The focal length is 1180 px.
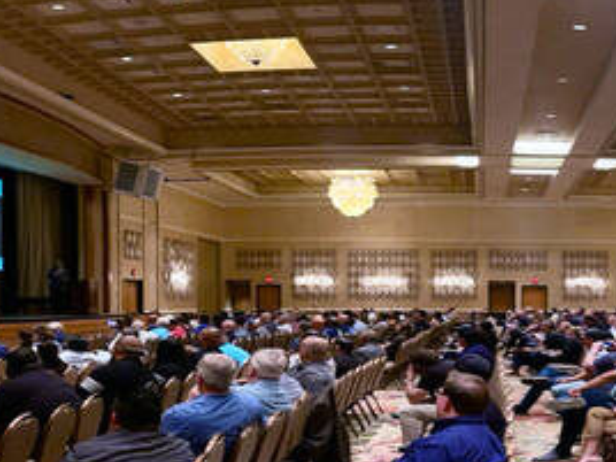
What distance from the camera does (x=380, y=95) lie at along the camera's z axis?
727 inches

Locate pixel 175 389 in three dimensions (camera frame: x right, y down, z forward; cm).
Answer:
(-88, 119, 943)

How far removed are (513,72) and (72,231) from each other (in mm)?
11814

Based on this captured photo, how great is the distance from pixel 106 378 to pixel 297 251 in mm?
26765

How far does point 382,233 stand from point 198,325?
555 inches

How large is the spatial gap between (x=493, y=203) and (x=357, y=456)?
2373cm

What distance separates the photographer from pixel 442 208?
33.4 meters

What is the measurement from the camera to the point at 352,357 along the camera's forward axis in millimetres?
12199

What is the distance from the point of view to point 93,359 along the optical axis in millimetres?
11772

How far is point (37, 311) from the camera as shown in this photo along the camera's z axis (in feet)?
76.0

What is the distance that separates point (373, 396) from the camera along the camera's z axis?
46.5 ft

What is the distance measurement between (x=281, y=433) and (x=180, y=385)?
2476mm

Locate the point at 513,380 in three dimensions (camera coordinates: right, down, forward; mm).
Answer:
(2858, 2078, 16214)

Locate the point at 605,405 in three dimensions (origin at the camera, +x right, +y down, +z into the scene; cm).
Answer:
(244, 145, 948)

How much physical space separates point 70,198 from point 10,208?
187cm

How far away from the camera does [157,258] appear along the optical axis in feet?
92.7

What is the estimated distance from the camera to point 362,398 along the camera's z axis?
12116 mm

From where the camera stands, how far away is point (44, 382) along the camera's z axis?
25.0 ft
